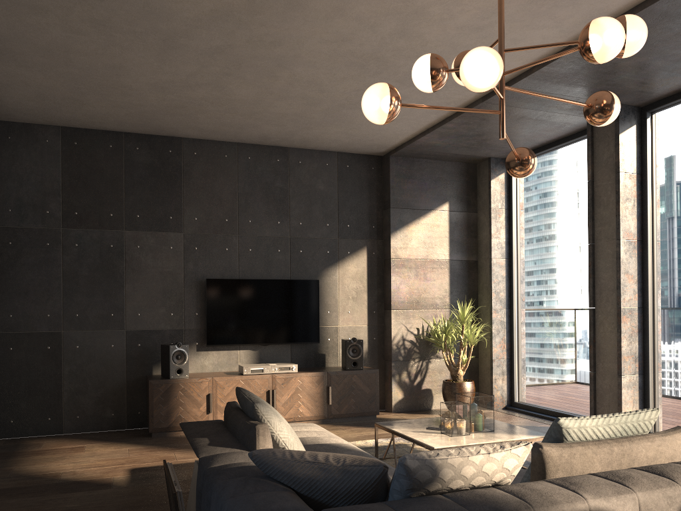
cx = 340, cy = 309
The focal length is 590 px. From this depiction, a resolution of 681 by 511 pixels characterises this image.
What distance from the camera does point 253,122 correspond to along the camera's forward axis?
578 cm

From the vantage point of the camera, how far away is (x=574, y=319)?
6.13 m

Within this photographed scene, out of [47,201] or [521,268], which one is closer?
[47,201]

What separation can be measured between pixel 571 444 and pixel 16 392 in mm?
5268

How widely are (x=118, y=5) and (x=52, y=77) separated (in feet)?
4.66

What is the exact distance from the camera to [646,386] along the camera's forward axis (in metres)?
5.25

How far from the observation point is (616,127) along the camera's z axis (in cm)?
522

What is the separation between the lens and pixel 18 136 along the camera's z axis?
224 inches

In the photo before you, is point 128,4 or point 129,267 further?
point 129,267

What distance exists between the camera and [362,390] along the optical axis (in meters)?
6.38

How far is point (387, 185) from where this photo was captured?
6.95 meters

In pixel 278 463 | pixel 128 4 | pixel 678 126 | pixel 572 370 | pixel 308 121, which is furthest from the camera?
pixel 572 370

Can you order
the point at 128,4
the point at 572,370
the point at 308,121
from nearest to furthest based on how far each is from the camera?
the point at 128,4 < the point at 308,121 < the point at 572,370

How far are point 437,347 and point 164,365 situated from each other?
3180 millimetres

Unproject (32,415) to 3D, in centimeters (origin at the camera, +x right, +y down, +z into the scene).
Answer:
(-300, 103, 572)

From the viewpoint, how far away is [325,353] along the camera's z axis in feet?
22.3

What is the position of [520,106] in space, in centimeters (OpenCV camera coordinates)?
(160, -181, 523)

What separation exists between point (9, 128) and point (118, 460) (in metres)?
3.40

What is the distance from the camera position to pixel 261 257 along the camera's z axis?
6525mm

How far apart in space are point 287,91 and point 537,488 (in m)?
4.01

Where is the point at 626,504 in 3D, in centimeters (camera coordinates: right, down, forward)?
(96, 65, 196)

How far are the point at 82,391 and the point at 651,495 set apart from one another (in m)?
5.31

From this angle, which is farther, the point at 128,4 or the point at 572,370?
the point at 572,370
